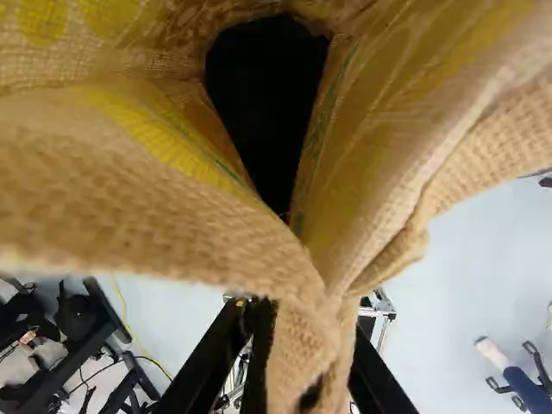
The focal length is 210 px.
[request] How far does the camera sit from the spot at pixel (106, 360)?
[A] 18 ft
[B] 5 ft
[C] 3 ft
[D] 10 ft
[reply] B
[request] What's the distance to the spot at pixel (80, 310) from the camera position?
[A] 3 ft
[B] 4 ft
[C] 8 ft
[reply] B
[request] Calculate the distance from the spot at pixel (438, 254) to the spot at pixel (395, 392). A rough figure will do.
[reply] 4 ft
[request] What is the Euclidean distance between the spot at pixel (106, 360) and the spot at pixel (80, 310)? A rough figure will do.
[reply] 2 ft
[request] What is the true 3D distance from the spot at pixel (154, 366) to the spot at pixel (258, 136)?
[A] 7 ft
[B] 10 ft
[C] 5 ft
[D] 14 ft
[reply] A
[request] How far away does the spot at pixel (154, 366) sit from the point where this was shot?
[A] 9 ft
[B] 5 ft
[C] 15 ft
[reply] B
